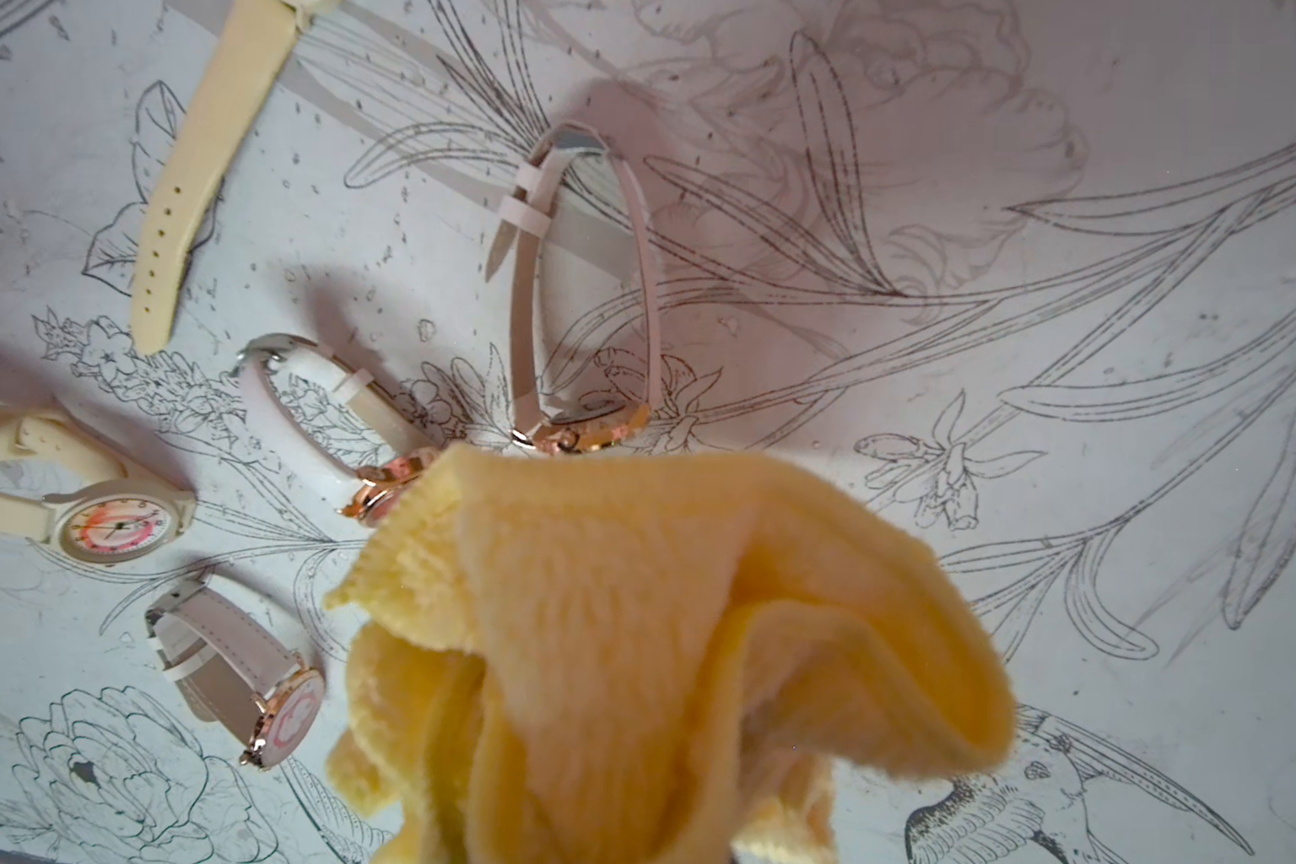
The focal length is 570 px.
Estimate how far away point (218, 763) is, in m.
0.25
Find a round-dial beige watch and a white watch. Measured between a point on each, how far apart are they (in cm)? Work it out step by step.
Round-dial beige watch: pixel (129, 512), depth: about 18.6 cm
White watch: pixel (247, 685), depth: about 19.8 cm
Offset in the image plane: about 6.7 cm
Depth offset = 19.8 - 18.6 = 1.2 cm
Distance = sqrt(offset in the image plane^2 + depth offset^2) = sqrt(6.7^2 + 1.2^2) = 6.8 cm
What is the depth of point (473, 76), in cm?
14.3
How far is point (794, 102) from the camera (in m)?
0.14
